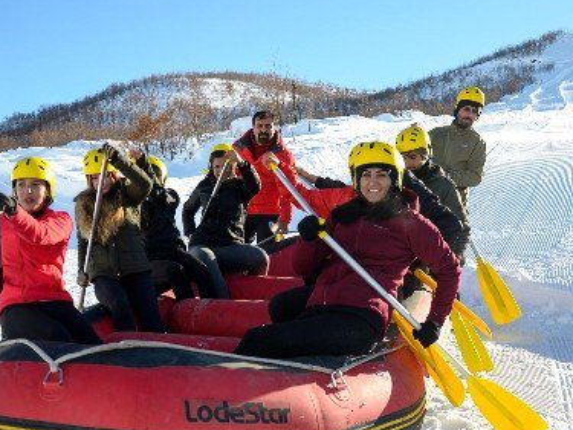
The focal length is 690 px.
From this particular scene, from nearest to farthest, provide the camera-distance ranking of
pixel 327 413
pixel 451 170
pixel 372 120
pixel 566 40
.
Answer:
pixel 327 413
pixel 451 170
pixel 372 120
pixel 566 40

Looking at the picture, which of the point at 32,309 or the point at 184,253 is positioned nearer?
the point at 32,309

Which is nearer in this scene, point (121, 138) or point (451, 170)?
point (451, 170)

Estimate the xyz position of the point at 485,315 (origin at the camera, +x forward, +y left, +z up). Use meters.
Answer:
(7.63, -2.12, -1.09)

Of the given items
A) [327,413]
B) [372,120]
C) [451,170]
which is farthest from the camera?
[372,120]

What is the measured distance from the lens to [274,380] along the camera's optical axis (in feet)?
12.0

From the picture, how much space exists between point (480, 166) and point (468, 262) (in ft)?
6.48

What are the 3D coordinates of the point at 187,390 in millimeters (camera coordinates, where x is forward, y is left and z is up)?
(3459, 507, -896)

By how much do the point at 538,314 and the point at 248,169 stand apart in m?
3.35

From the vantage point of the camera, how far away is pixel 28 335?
4207 millimetres

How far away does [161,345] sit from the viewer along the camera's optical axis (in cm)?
367

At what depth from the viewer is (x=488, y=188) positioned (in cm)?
1211

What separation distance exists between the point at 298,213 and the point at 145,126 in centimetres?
1183

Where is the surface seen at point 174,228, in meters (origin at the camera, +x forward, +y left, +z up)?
(6.33, 1.04, -0.13)

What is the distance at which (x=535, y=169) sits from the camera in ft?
40.9

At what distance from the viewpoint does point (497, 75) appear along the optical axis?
56.4 m

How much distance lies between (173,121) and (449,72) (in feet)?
138

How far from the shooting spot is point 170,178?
662 inches

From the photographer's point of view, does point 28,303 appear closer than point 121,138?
Yes

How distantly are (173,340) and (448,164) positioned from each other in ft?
13.3

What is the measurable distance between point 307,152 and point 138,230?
37.0 ft

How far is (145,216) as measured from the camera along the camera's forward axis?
245 inches

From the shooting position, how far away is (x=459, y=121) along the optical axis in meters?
7.43
